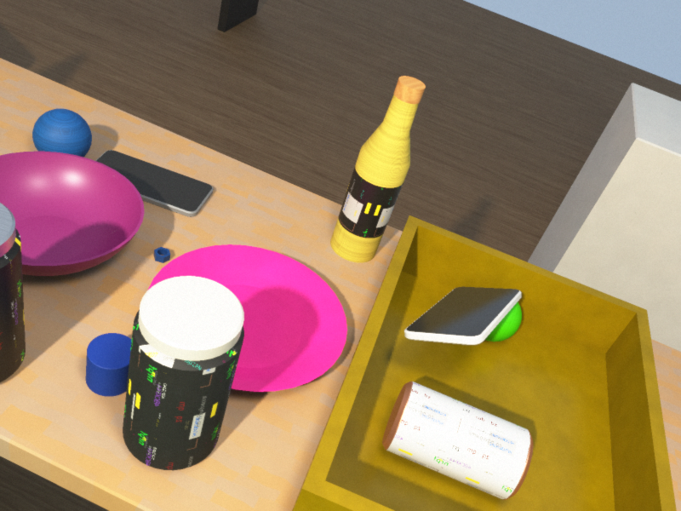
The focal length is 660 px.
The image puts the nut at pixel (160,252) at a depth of 0.736 metres.
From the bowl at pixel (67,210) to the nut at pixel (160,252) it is 0.117 metres.
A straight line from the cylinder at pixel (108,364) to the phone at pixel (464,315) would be 0.336 metres long.
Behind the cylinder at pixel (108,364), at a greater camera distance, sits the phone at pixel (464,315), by 0.095 metres.
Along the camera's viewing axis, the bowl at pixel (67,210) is 0.745 metres out.
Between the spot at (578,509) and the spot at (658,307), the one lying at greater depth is the spot at (658,307).
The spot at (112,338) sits 0.584 metres from the camera.
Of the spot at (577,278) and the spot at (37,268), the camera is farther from the spot at (577,278).
